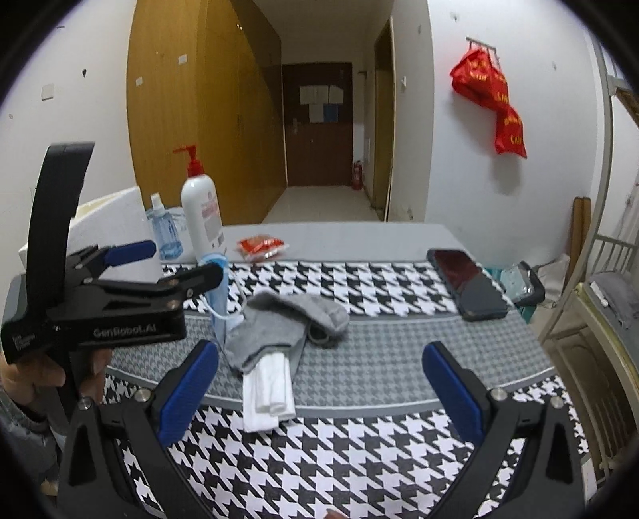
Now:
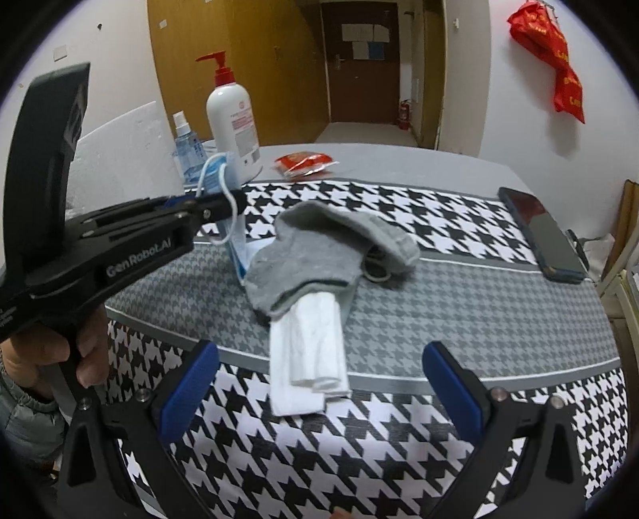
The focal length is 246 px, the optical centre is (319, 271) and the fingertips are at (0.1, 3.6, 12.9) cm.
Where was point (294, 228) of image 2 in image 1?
[255, 310]
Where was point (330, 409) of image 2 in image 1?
[289, 431]
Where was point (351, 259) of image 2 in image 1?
[296, 329]
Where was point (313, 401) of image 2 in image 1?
[271, 422]
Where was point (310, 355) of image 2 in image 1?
[266, 391]
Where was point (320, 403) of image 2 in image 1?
[276, 422]
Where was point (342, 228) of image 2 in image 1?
[289, 308]
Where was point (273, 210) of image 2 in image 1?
[238, 290]
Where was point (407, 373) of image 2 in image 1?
[343, 404]
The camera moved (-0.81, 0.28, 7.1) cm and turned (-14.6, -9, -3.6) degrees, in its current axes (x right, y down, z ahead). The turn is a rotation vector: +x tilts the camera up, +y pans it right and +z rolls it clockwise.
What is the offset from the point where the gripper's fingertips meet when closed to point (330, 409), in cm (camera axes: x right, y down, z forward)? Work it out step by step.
In image 1: (289, 431)
Lens distortion: too large to triangulate
Depth by eye ≈ 12.4 cm
Right of the camera ≈ 0.6 cm
Down from the camera ≈ 7.8 cm
From the fingertips = (right, down, depth) − fingertips = (0.6, 7.8, 12.4) − (0.1, 3.6, 12.9) = (0.5, 4.2, -0.5) cm
Between the fingers? no
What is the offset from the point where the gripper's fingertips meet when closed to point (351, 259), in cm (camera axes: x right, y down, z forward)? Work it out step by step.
In image 1: (296, 329)
Lens distortion: small
Corrected for the turn = (296, 329) rotated by (14.6, 9, 3.6) degrees = (333, 265)
Parallax in x = 333 − 351 = -18 px
Pixels from centre = 333 − 319 = 14 px
Depth = (focal length × move right − pixels from centre × move ahead) ÷ parallax = (246 × (-0.81) − 14 × 7.1) ÷ (-18) = (-199.26 − 99.4) ÷ (-18) = -298.66 ÷ (-18) = 16.6 cm
Right of the camera = (x − centre x) × depth ÷ focal length = (351 − 319) × 16.6 ÷ 246 = 2.2 cm
Down from the camera = (y − centre y) × depth ÷ focal length = (259 − 271) × 16.6 ÷ 246 = -0.8 cm
From the fingertips = (right, down, depth) − fingertips = (2.2, -0.8, 16.6) − (0.1, 3.6, 12.9) = (2.1, -4.4, 3.7) cm
Between the fingers? no
